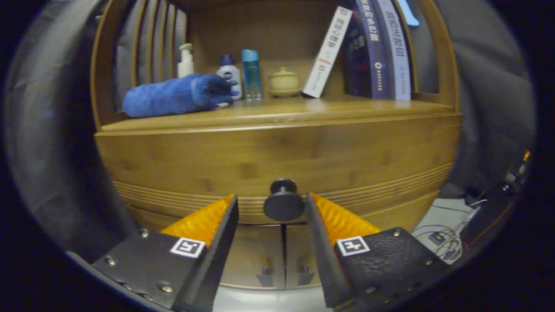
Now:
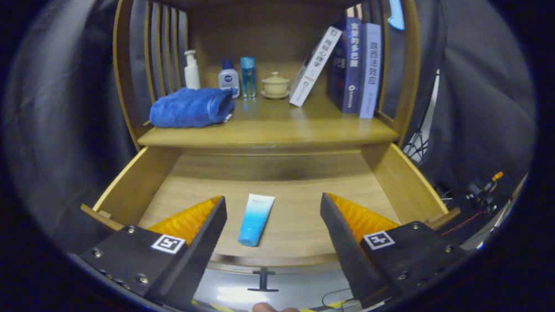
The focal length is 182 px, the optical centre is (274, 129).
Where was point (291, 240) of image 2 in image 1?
hidden
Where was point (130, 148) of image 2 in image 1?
hidden
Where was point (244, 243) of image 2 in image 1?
hidden
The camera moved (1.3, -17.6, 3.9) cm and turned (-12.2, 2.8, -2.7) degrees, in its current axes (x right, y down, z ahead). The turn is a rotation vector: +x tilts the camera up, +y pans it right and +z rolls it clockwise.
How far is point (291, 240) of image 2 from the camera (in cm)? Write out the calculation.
Same point in image 1: hidden, so can't triangulate
Depth by eye ≈ 23.5 cm
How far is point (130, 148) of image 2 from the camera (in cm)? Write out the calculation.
Same point in image 1: hidden, so can't triangulate
Depth by eye ≈ 61.7 cm
